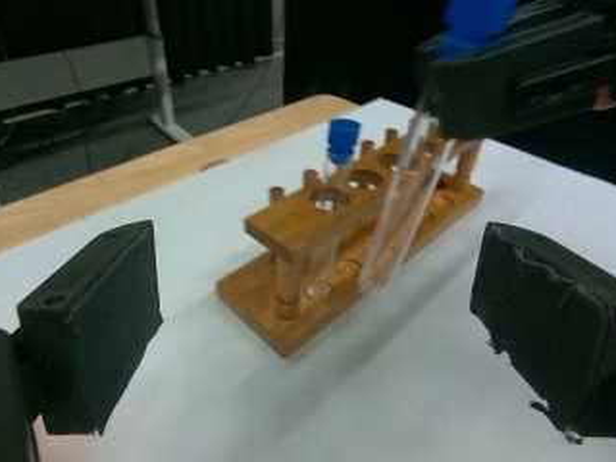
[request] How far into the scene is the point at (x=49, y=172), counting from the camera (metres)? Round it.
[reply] 1.51 metres
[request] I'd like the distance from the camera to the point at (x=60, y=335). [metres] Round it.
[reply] 0.07 metres
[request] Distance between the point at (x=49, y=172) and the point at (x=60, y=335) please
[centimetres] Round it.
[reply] 174 centimetres
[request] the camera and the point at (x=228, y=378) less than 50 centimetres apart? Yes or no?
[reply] yes
